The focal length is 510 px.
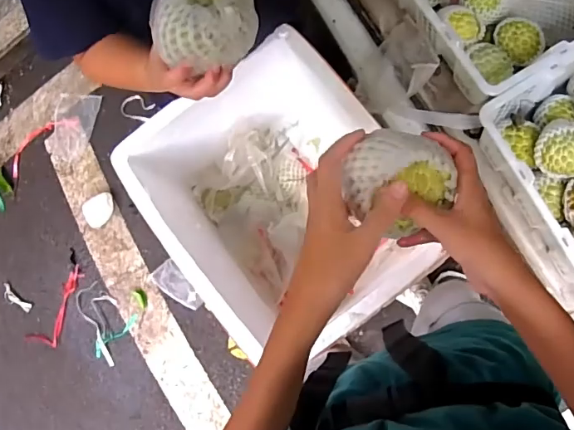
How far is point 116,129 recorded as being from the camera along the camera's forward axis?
1455mm

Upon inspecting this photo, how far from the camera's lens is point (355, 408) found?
398mm

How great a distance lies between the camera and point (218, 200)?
112.8cm

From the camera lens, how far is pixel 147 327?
1395mm

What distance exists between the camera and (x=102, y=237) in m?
1.44

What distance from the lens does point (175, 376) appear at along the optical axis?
1375 millimetres

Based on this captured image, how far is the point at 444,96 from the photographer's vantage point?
34.61 inches

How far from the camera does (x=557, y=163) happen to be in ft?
2.30

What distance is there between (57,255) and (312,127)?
2.903 ft

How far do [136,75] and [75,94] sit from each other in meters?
1.10

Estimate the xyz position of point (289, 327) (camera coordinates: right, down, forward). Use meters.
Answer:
(0.001, 0.080, 0.357)

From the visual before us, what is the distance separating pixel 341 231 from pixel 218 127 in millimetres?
665

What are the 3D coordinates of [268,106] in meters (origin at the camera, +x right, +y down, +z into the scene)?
(-0.046, -0.246, 1.147)

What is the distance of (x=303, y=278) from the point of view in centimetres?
37.0

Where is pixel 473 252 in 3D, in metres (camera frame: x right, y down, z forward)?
(0.136, 0.027, 0.355)
